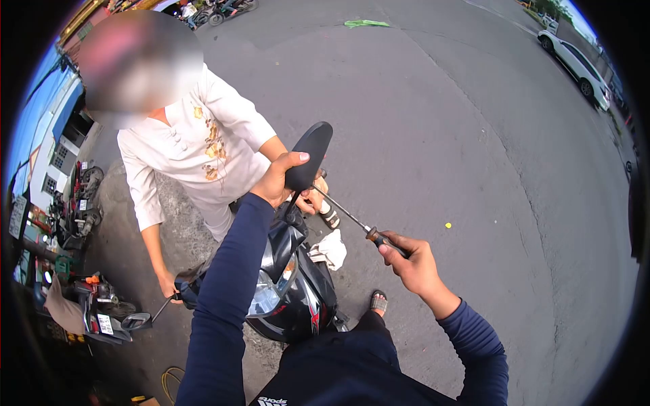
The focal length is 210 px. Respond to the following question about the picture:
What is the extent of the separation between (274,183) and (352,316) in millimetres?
1245

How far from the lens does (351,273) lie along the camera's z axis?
137.9cm

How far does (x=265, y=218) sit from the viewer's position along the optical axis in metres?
0.35

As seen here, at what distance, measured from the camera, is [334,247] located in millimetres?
909

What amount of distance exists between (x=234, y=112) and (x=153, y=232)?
17.88 inches

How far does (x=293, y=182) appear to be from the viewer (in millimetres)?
360

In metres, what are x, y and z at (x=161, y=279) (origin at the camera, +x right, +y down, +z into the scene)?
(-0.517, 0.220, 0.477)

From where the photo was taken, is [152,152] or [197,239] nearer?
[152,152]

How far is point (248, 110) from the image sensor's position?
1.731ft

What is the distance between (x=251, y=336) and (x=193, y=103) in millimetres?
1427

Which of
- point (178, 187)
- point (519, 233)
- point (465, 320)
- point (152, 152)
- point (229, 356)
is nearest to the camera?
point (229, 356)

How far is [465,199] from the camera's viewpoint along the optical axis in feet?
4.72

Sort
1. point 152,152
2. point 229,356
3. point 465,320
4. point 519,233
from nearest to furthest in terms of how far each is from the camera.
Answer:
point 229,356
point 465,320
point 152,152
point 519,233

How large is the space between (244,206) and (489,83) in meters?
3.12

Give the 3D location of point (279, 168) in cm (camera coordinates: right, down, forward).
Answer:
(-7.3, -6.3, 31.3)

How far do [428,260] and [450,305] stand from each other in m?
0.09

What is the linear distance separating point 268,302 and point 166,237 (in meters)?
1.69

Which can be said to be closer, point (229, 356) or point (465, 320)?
point (229, 356)

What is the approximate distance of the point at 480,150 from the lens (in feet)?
5.06

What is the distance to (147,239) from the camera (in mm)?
478

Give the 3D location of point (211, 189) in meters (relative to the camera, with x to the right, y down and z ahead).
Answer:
(-0.421, -0.071, 0.680)

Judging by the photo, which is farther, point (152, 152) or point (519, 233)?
point (519, 233)

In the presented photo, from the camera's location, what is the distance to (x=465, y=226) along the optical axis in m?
1.38
